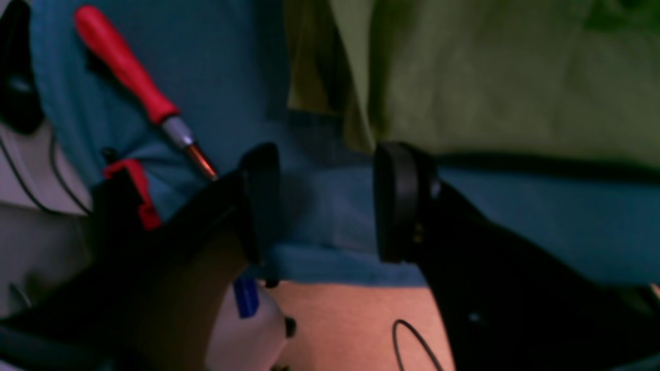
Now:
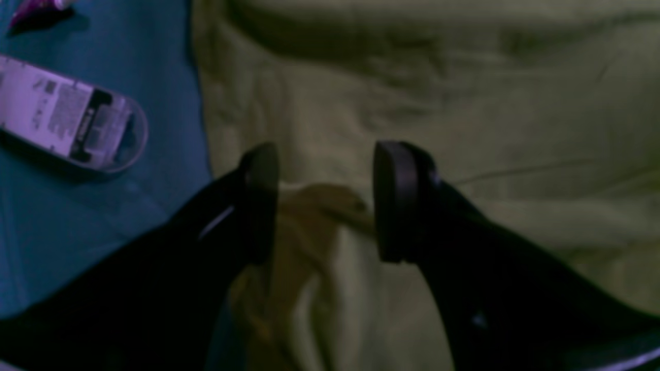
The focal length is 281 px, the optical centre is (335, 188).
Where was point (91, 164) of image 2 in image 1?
out of view
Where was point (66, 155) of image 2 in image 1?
out of view
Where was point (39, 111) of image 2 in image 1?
out of view
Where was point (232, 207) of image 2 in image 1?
on the gripper
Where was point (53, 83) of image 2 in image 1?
out of view
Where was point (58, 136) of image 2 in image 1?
out of view
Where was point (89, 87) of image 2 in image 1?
out of view
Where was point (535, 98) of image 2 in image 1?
out of view
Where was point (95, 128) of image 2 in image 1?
out of view
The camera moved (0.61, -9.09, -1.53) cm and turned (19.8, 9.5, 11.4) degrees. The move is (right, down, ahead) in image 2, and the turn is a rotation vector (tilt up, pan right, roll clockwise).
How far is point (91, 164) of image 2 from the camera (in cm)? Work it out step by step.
Match in image 1: out of view, so can't triangulate
Estimated depth: about 17.1 cm
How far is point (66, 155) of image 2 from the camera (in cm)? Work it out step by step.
Match in image 1: out of view, so can't triangulate
Estimated depth: about 17.0 cm
